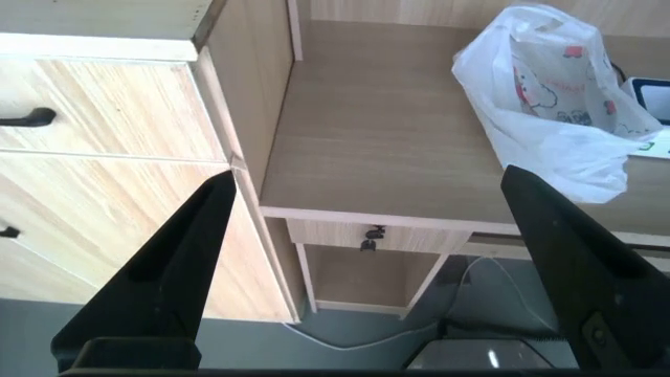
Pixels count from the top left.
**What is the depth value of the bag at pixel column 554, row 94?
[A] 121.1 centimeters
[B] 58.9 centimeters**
[B]

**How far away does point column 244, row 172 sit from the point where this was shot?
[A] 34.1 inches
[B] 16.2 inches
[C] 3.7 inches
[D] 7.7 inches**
[B]

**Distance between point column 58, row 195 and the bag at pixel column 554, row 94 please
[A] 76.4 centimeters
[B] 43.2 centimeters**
[A]

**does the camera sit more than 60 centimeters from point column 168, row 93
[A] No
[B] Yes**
[A]

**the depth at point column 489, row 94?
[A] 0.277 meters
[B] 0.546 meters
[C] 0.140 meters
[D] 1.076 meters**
[B]

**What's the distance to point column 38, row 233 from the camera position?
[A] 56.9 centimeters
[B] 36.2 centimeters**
[A]

